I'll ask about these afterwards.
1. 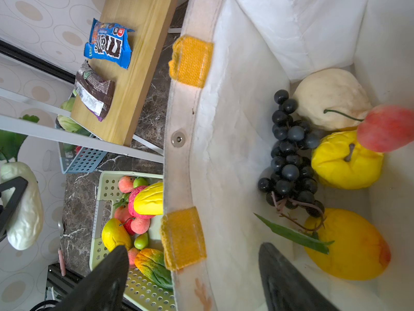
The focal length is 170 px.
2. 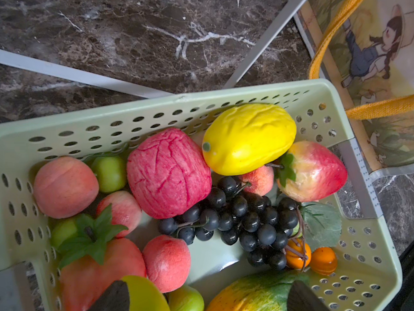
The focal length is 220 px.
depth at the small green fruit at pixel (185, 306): 17 cm
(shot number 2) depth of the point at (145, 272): 16 cm
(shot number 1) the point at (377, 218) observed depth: 21 cm
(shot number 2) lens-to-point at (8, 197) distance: 11 cm
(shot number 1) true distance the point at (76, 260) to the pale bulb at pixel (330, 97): 76 cm
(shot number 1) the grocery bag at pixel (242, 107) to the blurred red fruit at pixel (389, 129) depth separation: 6 cm
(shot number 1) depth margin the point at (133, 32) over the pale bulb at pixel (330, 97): 5 cm
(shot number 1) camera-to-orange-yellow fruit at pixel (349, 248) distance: 18 cm
